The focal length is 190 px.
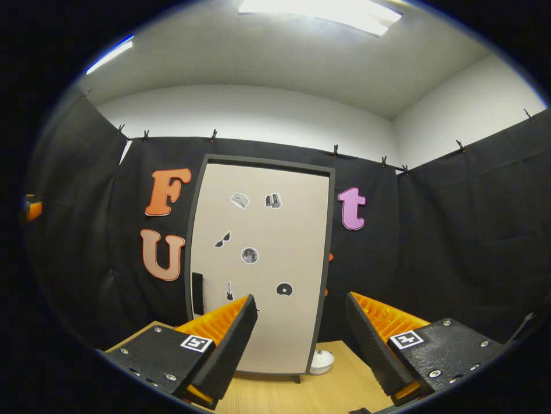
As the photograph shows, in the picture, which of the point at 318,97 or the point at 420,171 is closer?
the point at 420,171

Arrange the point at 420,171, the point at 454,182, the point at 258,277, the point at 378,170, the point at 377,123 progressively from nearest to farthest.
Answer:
1. the point at 258,277
2. the point at 454,182
3. the point at 420,171
4. the point at 378,170
5. the point at 377,123

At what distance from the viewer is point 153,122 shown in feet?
5.041

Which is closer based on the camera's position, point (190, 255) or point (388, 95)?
point (190, 255)

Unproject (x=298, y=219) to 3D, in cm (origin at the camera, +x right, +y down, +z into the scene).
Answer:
(6.2, 3.8, 50.0)

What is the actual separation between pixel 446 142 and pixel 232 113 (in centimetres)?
209.7

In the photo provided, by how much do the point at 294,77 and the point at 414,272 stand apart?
237.6 cm

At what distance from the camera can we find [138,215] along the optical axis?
0.965 metres

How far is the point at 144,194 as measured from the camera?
999mm

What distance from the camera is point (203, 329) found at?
3.38 inches

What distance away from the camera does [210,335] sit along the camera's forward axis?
0.271 ft

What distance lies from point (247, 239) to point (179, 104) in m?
2.104

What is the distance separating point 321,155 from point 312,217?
866mm

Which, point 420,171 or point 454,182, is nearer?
point 454,182

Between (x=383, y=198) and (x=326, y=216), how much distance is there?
0.959m

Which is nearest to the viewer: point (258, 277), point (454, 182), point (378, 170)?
point (258, 277)

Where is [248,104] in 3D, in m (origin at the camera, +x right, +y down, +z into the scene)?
(-0.330, -1.258, 1.734)

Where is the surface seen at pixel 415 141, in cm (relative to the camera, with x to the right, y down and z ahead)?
(144.2, -81.4, 143.8)

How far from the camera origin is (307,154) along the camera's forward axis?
120.3 cm

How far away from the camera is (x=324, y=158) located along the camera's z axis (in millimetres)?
1219

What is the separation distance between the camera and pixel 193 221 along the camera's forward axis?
48.6cm

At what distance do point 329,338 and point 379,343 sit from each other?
133.6 cm

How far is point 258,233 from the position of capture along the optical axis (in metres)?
0.490
